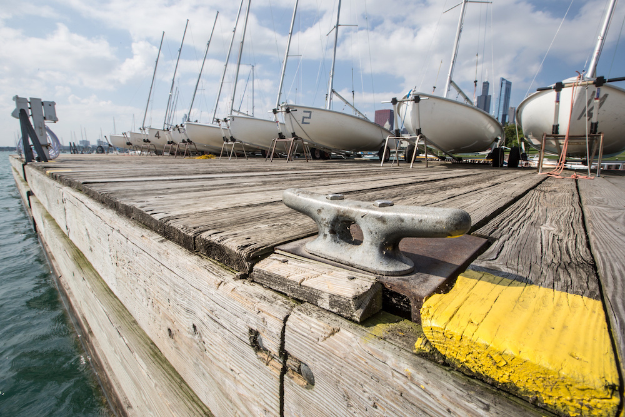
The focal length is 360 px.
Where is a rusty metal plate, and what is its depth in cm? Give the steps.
Pixel: (425, 272)
Edge pixels: (277, 251), (485, 247)
Span in the image = √((485 - 277)² + (251 - 247)²) = 208 px
Real span ≈ 31.7 cm
Distance from the camera = focal length × real span / span in the image = 360 × 31.7 / 208 = 54.9 cm
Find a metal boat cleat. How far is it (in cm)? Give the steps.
Pixel: (372, 227)
Edge pixels: (284, 203), (464, 233)
Span in the image = √((464 - 284)² + (233 - 203)²) = 182 px
Real span ≈ 26.7 cm
Distance from the camera = focal length × real span / span in the image = 360 × 26.7 / 182 = 52.8 cm
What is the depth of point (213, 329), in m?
0.61
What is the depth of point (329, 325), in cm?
49.2
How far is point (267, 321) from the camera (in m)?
0.54
